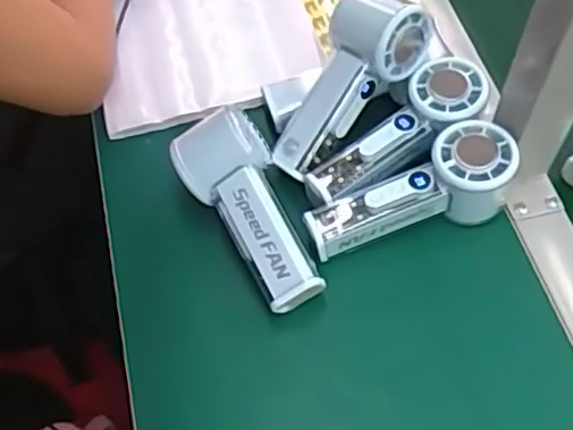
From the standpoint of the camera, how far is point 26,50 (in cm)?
45.5

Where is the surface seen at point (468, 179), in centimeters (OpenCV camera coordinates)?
(12.5, -2.4, 49.4)

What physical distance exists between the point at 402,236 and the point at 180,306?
0.561 feet

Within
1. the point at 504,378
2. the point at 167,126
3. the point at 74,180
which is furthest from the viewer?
the point at 74,180

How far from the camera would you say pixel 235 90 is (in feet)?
2.016

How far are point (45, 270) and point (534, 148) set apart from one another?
0.479 metres

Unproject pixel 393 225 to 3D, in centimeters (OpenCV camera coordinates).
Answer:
(7.7, 0.7, 51.3)

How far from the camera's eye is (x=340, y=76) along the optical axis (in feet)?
1.746

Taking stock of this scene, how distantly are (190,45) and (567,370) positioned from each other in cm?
41.0

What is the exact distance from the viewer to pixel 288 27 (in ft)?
2.129

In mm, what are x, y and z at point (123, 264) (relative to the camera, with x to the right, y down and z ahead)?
(-124, 38, 529)

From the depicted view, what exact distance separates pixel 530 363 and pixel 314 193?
18.7 centimetres

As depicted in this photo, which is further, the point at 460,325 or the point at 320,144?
the point at 320,144

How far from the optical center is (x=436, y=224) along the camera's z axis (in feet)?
1.744

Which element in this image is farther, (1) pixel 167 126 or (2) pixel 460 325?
(1) pixel 167 126

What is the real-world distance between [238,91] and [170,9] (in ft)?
0.393

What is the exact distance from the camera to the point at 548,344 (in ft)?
1.527

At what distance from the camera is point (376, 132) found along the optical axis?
53.0 centimetres

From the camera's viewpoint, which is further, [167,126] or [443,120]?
[167,126]

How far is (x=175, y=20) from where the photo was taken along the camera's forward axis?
0.651 meters

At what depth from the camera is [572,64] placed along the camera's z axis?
44.5cm

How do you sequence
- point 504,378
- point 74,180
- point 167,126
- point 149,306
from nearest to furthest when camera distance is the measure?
1. point 504,378
2. point 149,306
3. point 167,126
4. point 74,180

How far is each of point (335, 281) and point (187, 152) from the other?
0.144 meters
